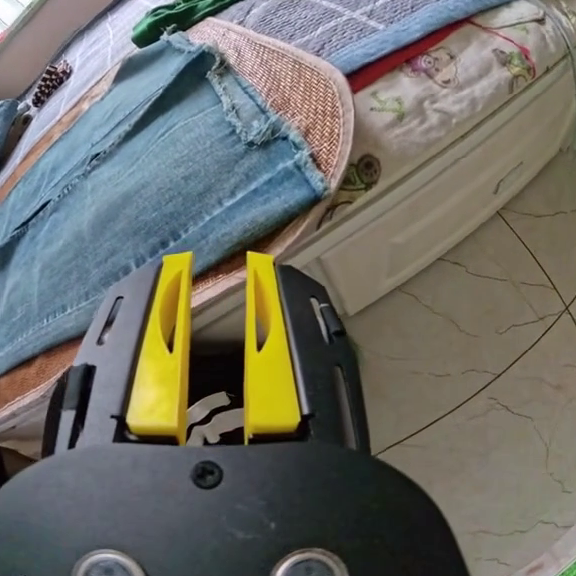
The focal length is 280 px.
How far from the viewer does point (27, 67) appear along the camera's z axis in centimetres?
111.5

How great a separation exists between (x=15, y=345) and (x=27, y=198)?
0.376 meters

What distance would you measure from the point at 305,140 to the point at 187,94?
22.4 centimetres

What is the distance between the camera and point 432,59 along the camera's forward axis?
236 millimetres

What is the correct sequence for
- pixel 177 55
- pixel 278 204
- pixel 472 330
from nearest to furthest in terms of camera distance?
pixel 278 204 → pixel 177 55 → pixel 472 330

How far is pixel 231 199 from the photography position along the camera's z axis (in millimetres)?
242

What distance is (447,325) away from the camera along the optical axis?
722mm

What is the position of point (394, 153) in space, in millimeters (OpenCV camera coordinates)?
(102, -119, 233)

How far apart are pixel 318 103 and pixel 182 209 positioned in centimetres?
17.2

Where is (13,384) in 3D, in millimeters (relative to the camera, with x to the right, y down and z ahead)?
(-408, 165, 280)

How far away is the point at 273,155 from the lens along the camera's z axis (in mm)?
240

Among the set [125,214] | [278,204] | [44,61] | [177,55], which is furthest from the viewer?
[44,61]

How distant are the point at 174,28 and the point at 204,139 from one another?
44.2 centimetres

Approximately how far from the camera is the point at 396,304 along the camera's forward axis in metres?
0.774

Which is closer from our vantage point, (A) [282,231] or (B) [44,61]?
(A) [282,231]

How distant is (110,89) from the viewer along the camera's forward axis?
453 millimetres

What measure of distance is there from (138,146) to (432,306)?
785mm

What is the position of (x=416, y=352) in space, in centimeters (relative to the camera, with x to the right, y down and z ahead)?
(35.5, 17.7, 73.2)

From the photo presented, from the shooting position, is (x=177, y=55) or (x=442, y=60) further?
(x=177, y=55)

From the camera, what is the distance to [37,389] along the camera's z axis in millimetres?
257

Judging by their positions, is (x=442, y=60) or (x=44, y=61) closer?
(x=442, y=60)

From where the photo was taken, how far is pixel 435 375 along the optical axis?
0.706m

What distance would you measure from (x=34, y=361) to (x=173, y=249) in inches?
11.11
